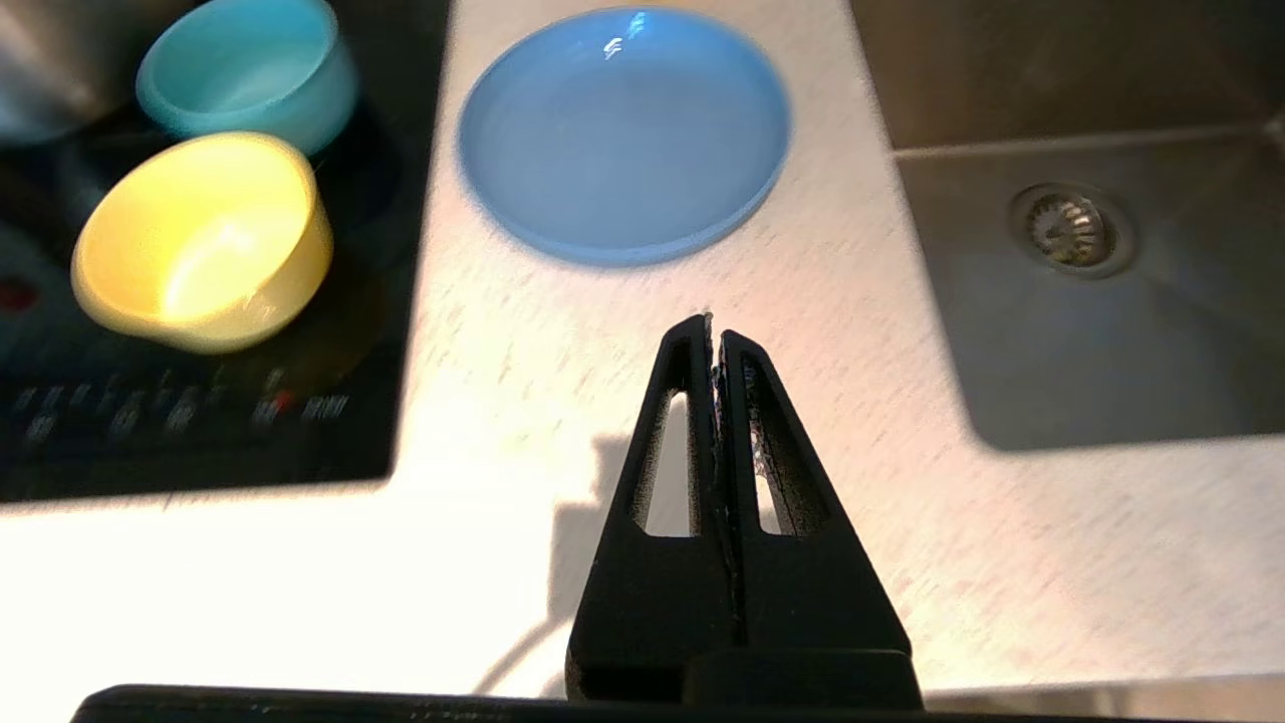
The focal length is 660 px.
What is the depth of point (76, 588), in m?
0.31
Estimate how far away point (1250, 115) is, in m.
0.66
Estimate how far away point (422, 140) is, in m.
0.43
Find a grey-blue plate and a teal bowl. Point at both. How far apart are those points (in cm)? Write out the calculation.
Grey-blue plate: pixel (624, 132), depth ≈ 42.2 cm
Teal bowl: pixel (249, 72), depth ≈ 43.3 cm
Difference across the image ≈ 25.6 cm
Depth difference = 43.3 − 42.2 = 1.1 cm
Total distance = √(difference across the image² + depth difference²) = √(25.6² + 1.1²) = 25.6 cm
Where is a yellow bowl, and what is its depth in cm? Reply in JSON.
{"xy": [202, 242], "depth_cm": 38.2}
